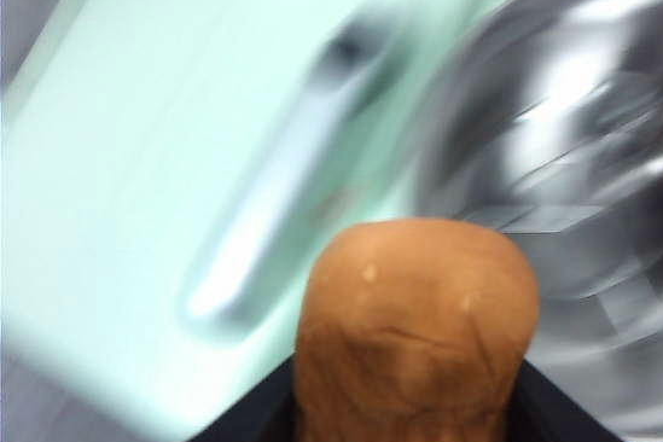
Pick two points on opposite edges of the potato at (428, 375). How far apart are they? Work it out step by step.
Real size ≈ 4.0 cm
Edge pixels: (295, 370), (513, 379)
Size in pixels = sqrt((513 - 295)^2 + (379 - 370)^2) = 218 px
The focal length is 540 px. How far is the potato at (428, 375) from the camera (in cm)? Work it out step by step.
Distance from the camera = focal length * real size / size in pixels = 540 * 4.0 / 218 = 9.9 cm
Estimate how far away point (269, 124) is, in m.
0.229
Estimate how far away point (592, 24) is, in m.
0.177
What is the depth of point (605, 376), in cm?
18.9
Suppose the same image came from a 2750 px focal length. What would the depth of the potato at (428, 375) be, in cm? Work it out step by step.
Distance from the camera = focal length * real size / size in pixels = 2750 * 4.0 / 218 = 50.5 cm
